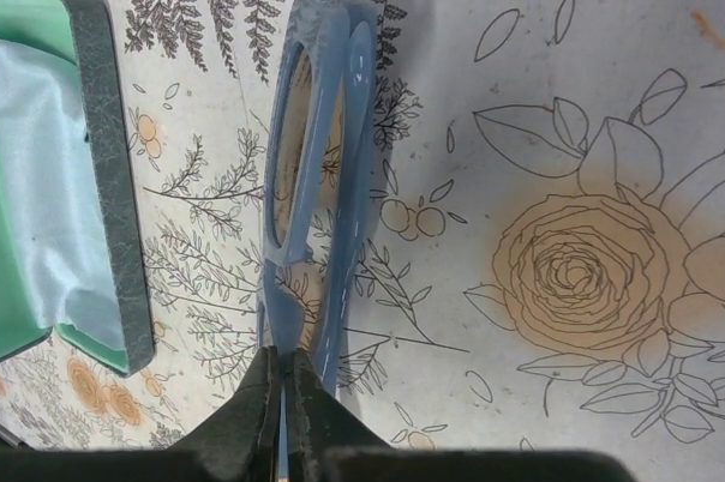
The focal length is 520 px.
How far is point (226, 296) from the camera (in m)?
0.204
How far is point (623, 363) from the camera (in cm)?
12.1
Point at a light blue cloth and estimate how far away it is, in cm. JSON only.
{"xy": [30, 80], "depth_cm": 20.4}
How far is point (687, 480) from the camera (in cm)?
12.3
